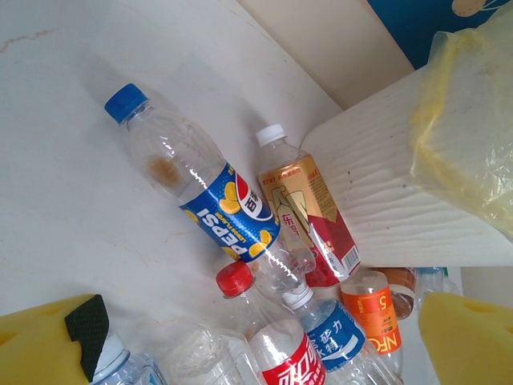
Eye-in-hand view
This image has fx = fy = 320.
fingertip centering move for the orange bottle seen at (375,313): 5.4 inches to the right, 8.6 inches down.
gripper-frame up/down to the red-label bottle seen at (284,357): 6.3 inches down.
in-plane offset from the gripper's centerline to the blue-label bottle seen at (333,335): 2.8 inches to the right, 7.4 inches down.
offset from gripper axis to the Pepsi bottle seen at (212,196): 1.5 inches to the left, 1.5 inches down.
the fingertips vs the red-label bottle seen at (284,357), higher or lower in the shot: Higher.
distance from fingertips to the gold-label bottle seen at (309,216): 9.2 inches.
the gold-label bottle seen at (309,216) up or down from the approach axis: Down.
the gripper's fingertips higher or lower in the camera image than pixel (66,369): Higher.
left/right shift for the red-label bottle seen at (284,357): 0.8 inches to the right.
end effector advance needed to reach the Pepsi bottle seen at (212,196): 6.0 inches.
